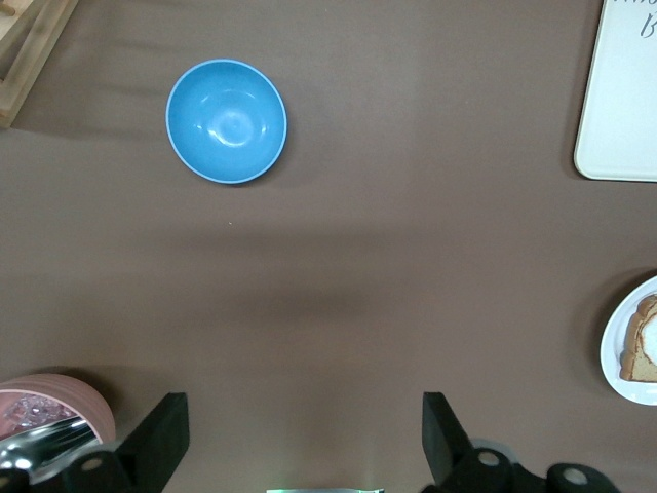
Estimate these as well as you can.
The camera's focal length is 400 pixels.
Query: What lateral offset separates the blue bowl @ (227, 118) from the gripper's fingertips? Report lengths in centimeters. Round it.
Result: left by 12 cm
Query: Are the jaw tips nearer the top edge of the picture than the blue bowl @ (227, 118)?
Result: no
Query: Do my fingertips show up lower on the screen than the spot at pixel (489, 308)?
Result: yes
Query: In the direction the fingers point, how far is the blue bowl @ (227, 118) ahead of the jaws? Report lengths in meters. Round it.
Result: about 0.33 m
